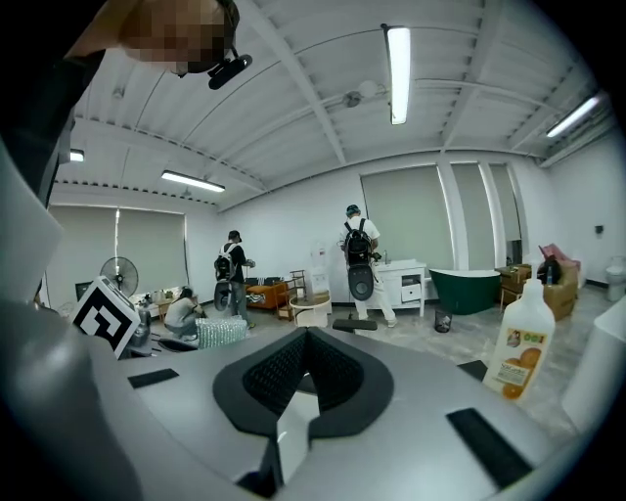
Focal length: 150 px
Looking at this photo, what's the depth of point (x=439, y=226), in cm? 207.9
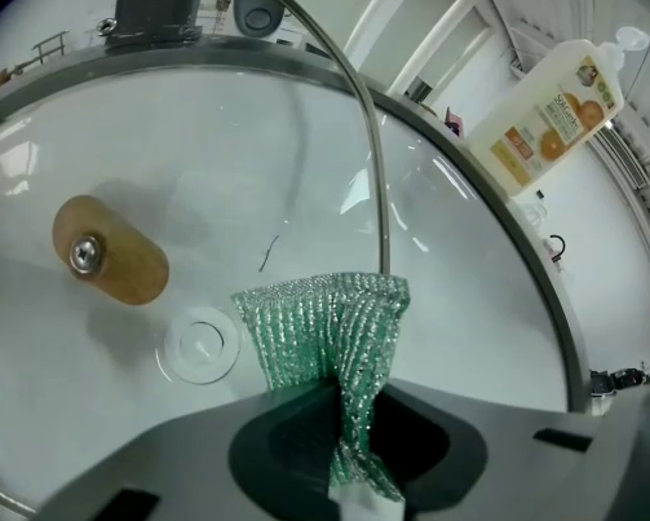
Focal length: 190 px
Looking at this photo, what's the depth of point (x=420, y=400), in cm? 6.1
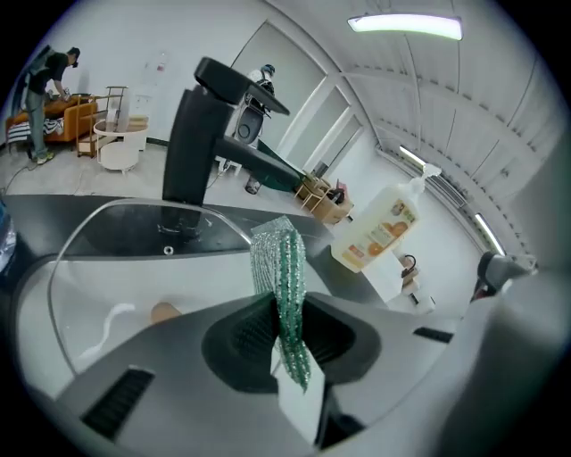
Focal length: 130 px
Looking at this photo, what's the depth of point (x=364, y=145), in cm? 338.9
